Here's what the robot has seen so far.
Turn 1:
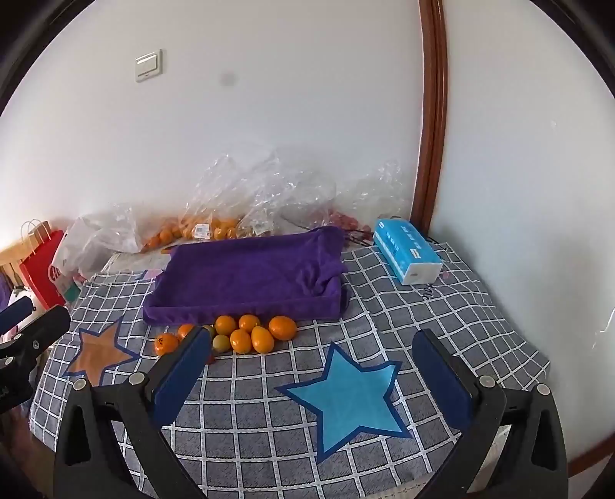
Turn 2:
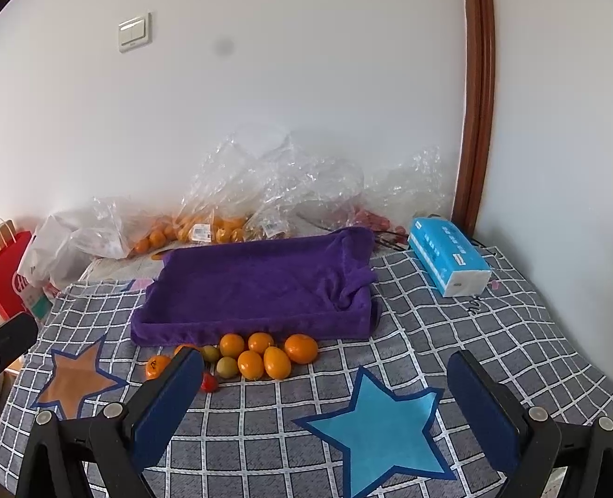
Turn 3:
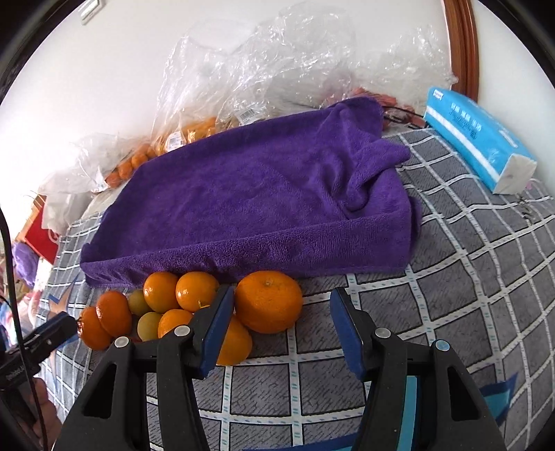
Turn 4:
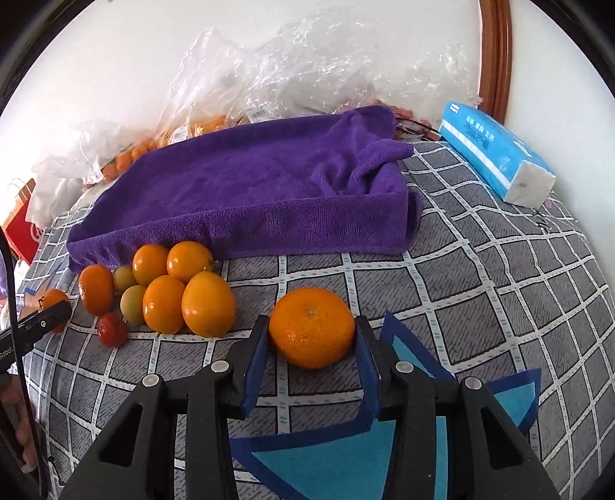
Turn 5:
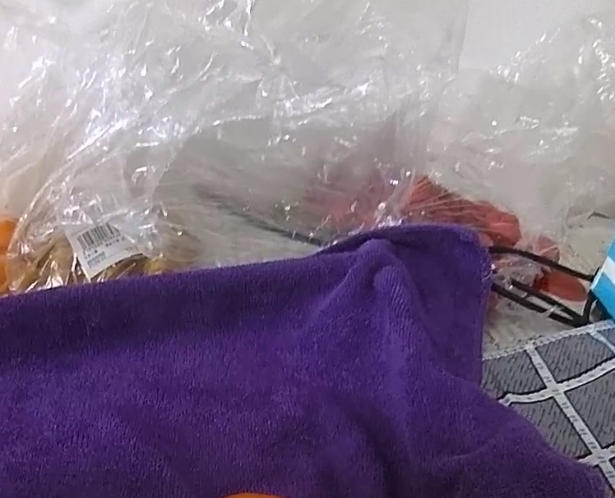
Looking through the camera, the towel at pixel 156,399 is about 0.194 m away.
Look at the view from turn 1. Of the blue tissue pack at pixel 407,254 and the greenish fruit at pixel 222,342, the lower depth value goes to the greenish fruit.
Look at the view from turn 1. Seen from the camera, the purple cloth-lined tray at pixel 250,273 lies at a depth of 0.465 m.
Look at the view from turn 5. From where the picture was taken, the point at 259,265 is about 0.229 m away.
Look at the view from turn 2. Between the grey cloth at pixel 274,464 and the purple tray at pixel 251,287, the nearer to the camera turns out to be the grey cloth.
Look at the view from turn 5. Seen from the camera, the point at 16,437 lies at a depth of 0.172 m.
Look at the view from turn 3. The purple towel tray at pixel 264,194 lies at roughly 0.205 m from the camera.
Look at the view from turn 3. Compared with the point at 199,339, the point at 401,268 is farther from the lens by 0.057 m.
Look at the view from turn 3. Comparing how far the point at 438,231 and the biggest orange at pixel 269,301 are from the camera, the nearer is the biggest orange at pixel 269,301.
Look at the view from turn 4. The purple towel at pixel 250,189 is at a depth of 0.215 m.
